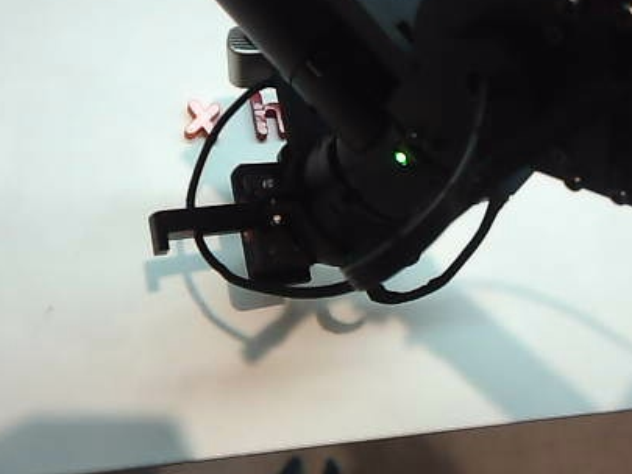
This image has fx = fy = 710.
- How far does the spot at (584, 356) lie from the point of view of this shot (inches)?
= 17.1
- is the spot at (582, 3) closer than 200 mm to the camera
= Yes
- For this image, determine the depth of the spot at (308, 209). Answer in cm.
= 30.1
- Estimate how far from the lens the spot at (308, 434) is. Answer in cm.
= 39.2
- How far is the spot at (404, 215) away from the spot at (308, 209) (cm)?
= 6.8
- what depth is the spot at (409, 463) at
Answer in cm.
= 117.3
